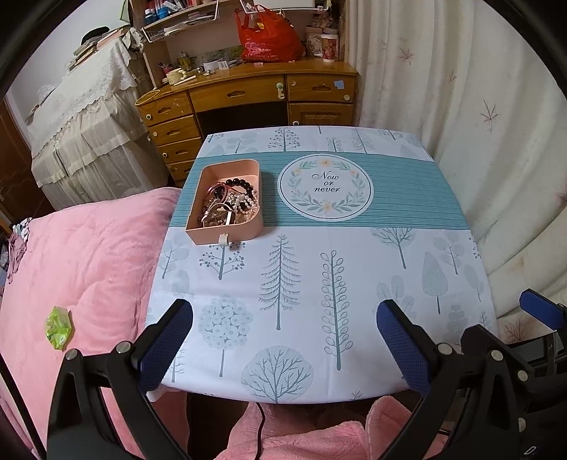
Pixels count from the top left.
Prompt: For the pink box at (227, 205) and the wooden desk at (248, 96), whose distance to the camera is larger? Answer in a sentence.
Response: The wooden desk is deeper.

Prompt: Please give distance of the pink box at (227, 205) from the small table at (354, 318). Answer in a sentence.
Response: I'd say 0.292 metres.

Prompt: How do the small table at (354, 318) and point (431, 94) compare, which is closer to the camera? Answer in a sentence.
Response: The small table at (354, 318) is nearer.

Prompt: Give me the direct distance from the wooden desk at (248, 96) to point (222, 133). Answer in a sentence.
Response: My estimate is 0.489 metres.

